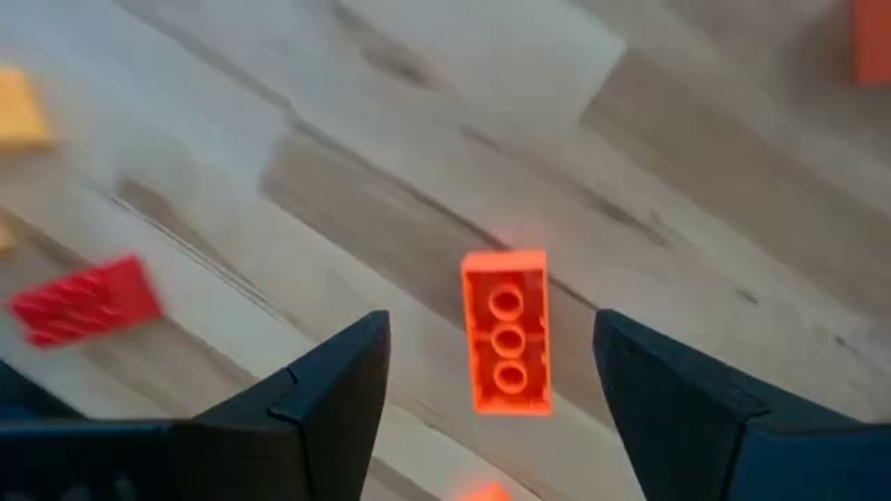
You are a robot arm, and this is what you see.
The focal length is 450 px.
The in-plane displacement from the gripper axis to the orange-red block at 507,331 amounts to 0.3in to the right and 1.1in down.
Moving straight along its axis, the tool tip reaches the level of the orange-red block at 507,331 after 1.8in.
